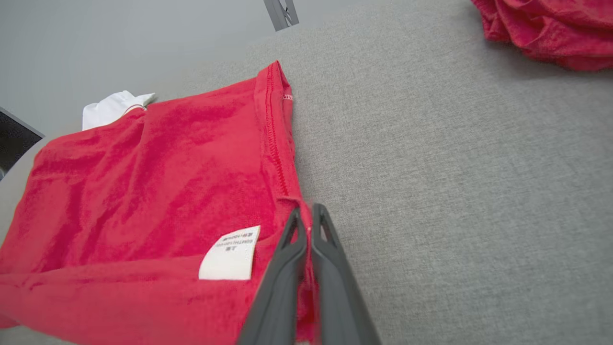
**Question:** How big is the depth gap between the stitched hem at (275, 139) and pixel (455, 236)?
**Answer:** approximately 3.5cm

**Question:** Note to self: check how much farther pixel (311, 96) is from the camera than pixel (346, 204).
**Answer:** approximately 6.5cm

**Question:** Which is further into the scene, pixel (467, 257) or pixel (243, 132)?
**Answer:** pixel (243, 132)

**Question:** Tell me the distance between the camera and pixel (497, 41).
**Answer:** approximately 19.7cm

